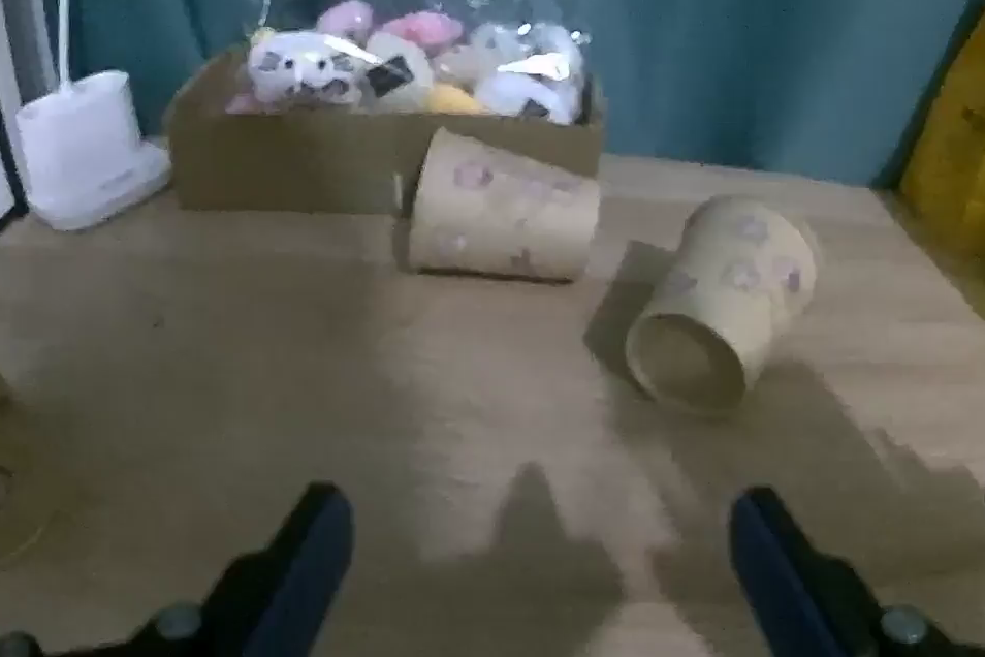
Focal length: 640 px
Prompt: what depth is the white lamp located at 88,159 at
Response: It's 0.335 m away.

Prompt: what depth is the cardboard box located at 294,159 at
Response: It's 0.326 m away.

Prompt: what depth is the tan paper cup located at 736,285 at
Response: It's 0.234 m away.

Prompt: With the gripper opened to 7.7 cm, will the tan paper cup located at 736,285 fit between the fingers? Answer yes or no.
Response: yes

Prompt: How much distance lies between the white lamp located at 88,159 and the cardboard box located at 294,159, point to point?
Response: approx 0.167 m

